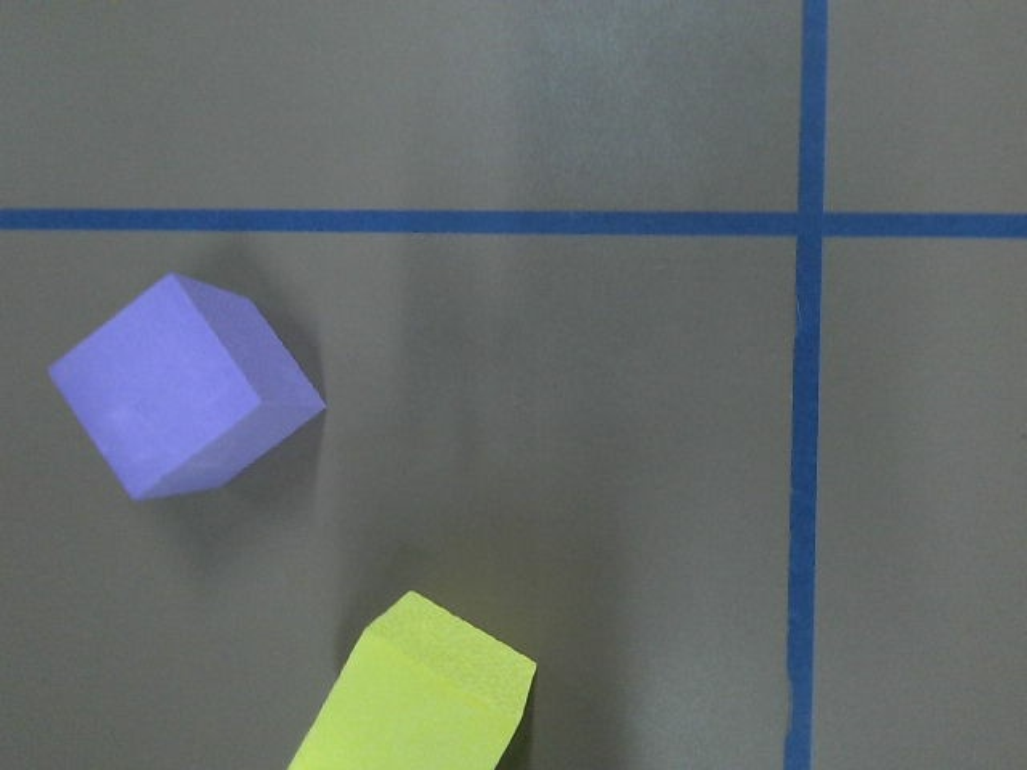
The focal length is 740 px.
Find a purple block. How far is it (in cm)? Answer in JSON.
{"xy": [183, 389], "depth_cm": 26.2}
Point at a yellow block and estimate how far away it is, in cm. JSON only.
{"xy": [429, 693], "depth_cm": 23.7}
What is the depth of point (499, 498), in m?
0.312
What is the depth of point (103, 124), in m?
0.341
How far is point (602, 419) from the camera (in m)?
0.308
